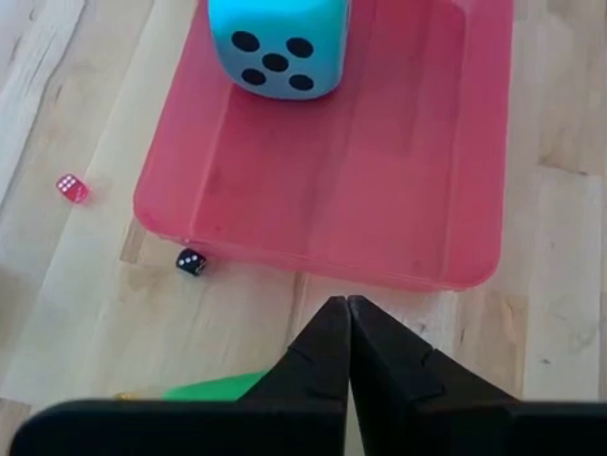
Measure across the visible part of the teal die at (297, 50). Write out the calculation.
Real size ≈ 7.8 cm
Edge pixels: (217, 50), (344, 50)
Apparent size = 344 - 217 = 127 px
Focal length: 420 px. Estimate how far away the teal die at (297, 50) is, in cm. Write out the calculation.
Distance = focal length * real size / apparent size = 420 * 7.8 / 127 = 25.8 cm
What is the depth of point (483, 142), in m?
0.292
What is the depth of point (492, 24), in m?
0.318
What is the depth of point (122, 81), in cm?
31.3
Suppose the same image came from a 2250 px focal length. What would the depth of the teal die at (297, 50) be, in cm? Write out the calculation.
Distance = focal length * real size / apparent size = 2250 * 7.8 / 127 = 138.2 cm
